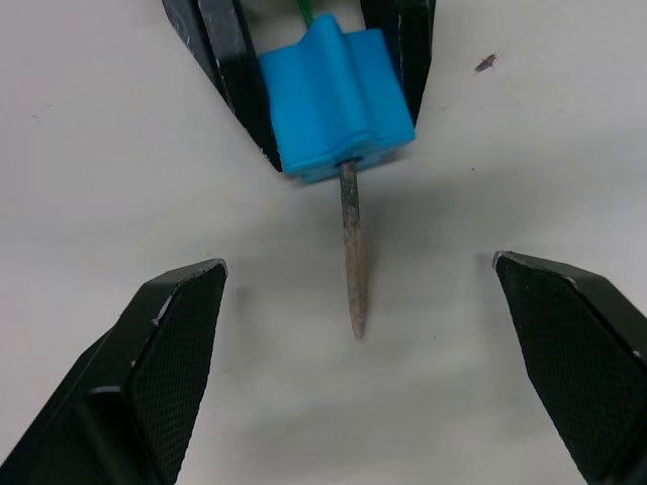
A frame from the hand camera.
Which has the larger distance to the camera, the point at (482, 239) or the small blue plastic block @ (334, 95)? the point at (482, 239)
What's the camera's distance to the point at (383, 308)? Give it in cm. around 11.0 centimeters
How far away from the viewer does the point at (509, 88) sit? Give it in cm. around 11.2 centimeters
From the camera, how far is the point at (444, 447)? Give it in cm. around 10.9 centimeters
how far is it the point at (377, 252) to the small blue plastic block @ (334, 95)
Give it in cm. around 4.3 centimeters
Let me know the depth of the point at (362, 424). Give it in cm. around 11.0 centimeters
